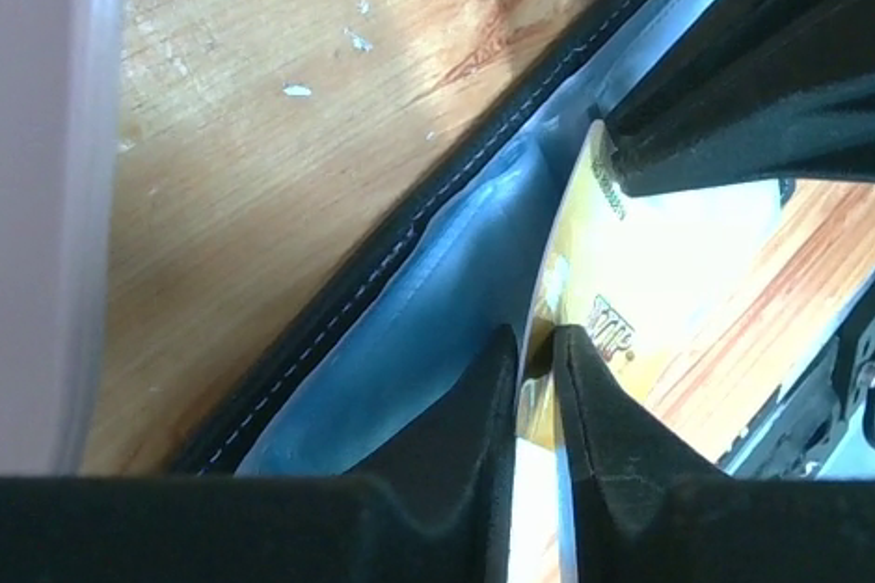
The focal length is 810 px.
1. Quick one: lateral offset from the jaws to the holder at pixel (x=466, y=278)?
Roughly 1.2 centimeters to the left.
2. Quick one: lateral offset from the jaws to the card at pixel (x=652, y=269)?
Roughly 2.4 centimeters to the right.
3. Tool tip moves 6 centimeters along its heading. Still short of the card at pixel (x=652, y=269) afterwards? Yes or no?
No
